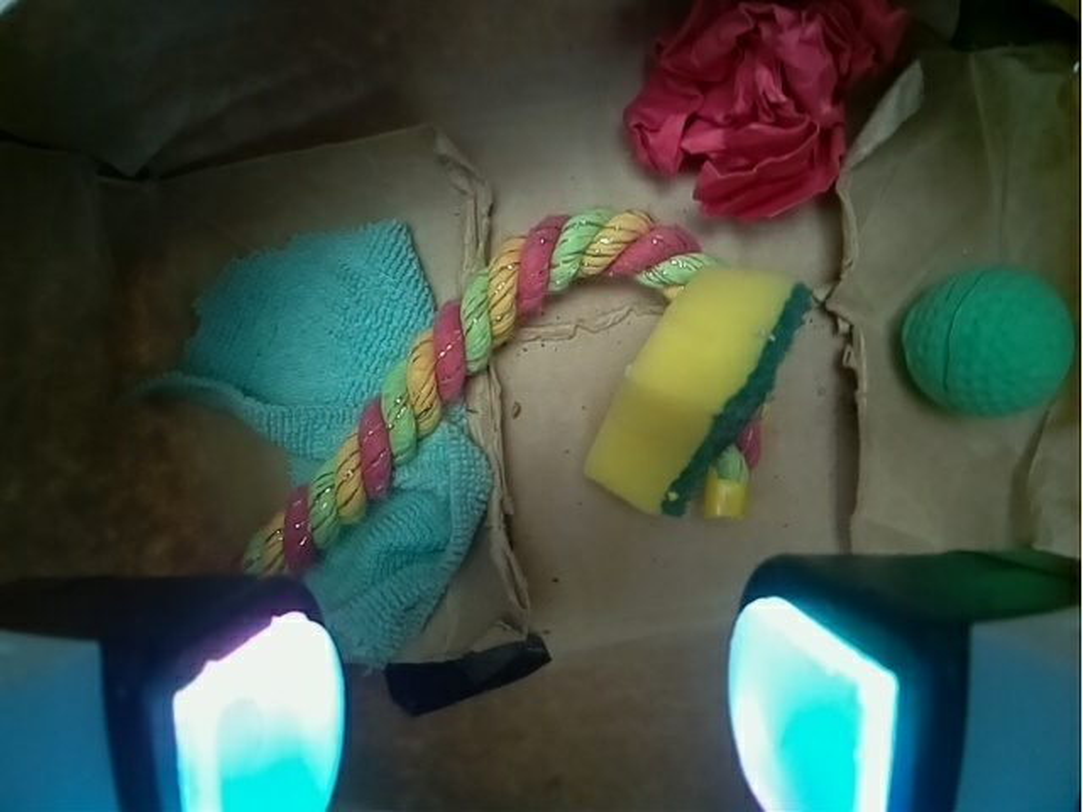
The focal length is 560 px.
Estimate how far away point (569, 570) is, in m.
0.17
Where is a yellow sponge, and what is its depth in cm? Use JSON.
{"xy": [698, 391], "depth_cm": 11.6}
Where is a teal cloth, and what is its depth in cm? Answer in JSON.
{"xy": [340, 433], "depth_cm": 15.9}
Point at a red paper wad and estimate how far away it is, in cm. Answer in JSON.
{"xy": [752, 93], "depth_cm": 12.1}
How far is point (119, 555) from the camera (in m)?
0.15
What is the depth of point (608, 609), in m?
0.17
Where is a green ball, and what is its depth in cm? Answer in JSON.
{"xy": [989, 340], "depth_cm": 12.8}
